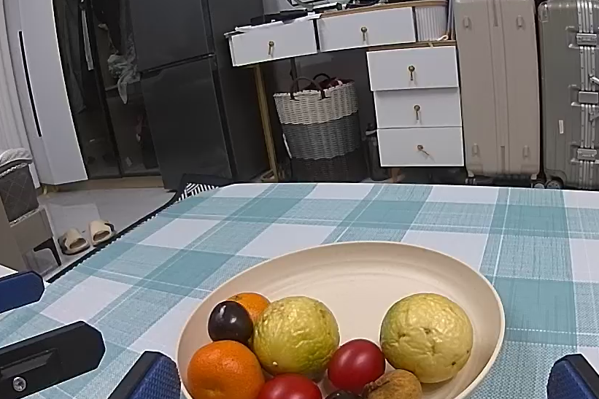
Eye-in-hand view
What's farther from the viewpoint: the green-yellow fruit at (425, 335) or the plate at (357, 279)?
plate
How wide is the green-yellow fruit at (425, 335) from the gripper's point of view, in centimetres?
5.0
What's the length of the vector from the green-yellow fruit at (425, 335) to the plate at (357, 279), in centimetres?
13.8
